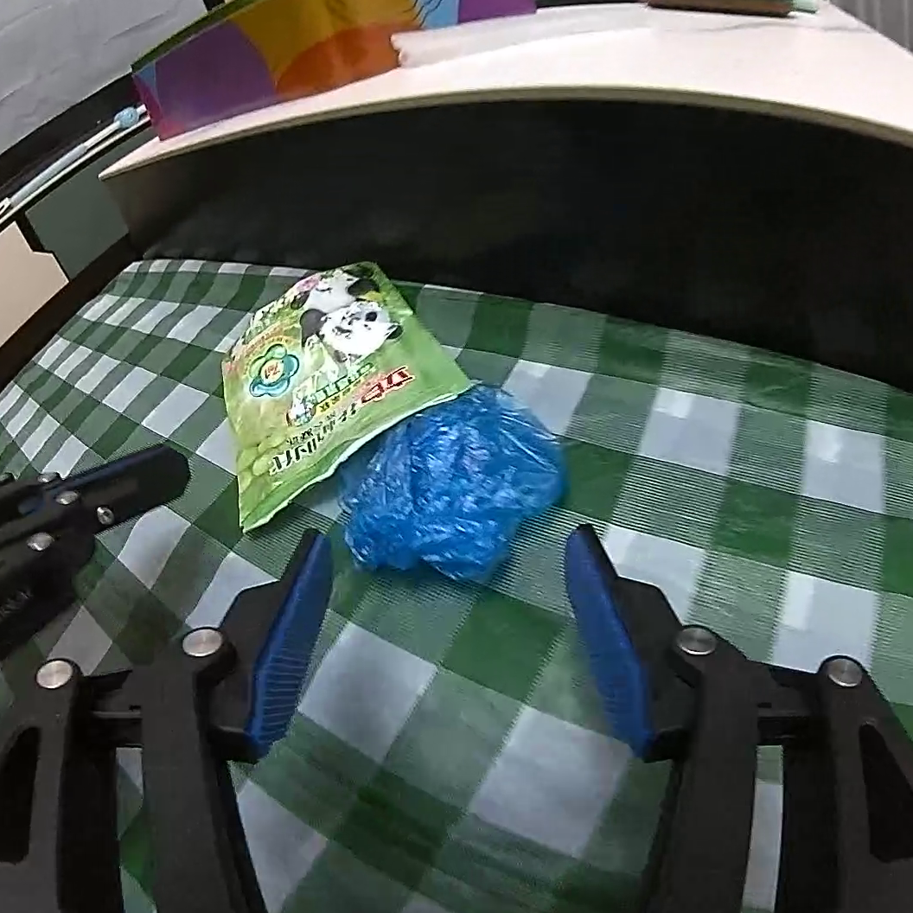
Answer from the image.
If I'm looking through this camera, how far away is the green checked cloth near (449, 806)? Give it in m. 0.107 meters
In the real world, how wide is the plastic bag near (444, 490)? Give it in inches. 2.8 inches
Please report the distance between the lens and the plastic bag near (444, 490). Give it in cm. 15.4 centimeters
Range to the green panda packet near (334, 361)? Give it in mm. 213 millimeters
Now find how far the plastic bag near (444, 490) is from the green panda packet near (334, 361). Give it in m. 0.086 meters
